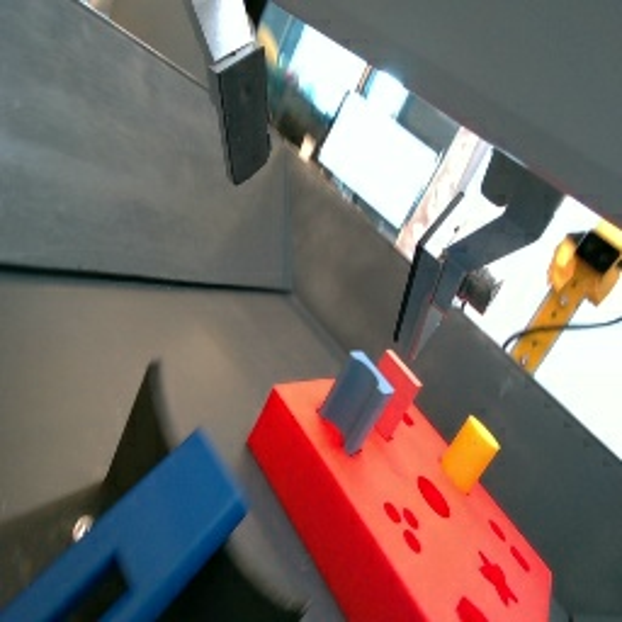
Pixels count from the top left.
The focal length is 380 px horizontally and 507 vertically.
**Question:** What is the distance between the camera and the point at column 173, row 270?
**Answer:** Approx. 43.0 cm

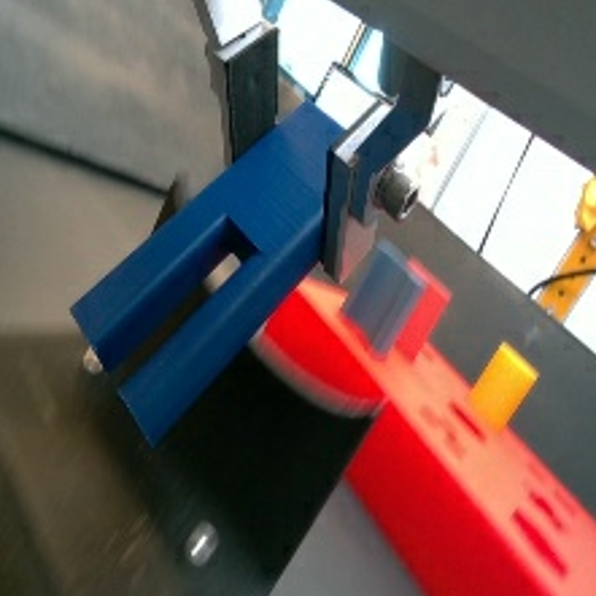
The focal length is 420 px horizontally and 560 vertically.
**Question:** What is the distance between the camera and the point at column 219, row 122?
**Answer:** Approx. 51.7 cm

